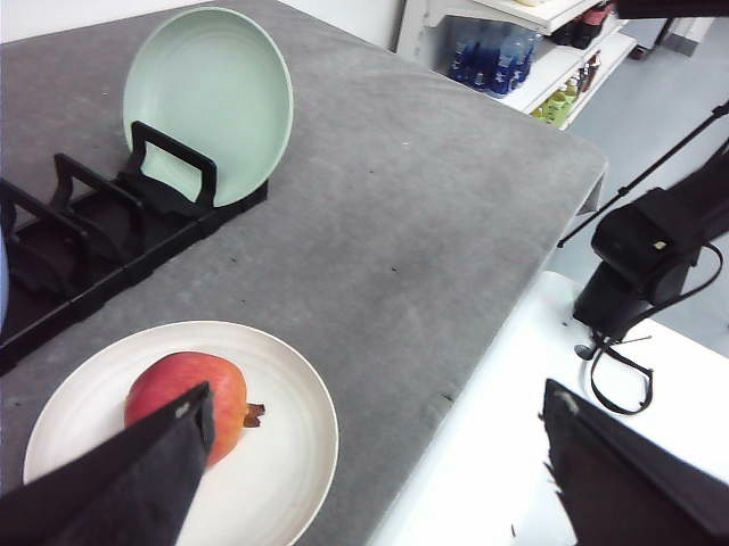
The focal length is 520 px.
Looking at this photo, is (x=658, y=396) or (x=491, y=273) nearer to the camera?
(x=658, y=396)

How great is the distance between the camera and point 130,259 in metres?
0.465

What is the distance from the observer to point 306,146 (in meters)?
0.706

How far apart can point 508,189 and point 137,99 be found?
480 millimetres

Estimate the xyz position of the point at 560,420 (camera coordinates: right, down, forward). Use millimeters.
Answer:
(38, 31, 109)

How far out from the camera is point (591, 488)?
9.8 cm

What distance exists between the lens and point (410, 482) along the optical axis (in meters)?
0.396

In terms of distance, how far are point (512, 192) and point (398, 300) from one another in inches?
11.52

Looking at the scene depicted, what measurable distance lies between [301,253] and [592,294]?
0.305m

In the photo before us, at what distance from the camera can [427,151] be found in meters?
0.761

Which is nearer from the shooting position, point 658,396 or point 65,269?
point 65,269

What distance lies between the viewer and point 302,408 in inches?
16.15

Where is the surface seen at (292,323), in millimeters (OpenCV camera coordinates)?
(-81, 48, 481)

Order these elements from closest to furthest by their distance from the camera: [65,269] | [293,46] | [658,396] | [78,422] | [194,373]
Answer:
[194,373] → [78,422] → [65,269] → [658,396] → [293,46]

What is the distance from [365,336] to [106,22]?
0.798 m

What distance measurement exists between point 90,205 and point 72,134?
152mm

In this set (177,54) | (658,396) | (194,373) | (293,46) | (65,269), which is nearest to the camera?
(194,373)

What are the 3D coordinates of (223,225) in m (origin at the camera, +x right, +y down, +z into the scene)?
(-0.168, -0.050, 0.560)

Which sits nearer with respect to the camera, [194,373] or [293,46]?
[194,373]

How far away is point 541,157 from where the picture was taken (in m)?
0.823

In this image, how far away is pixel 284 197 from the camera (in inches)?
24.26

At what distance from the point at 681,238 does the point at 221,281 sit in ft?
1.347

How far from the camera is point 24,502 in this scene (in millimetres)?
75
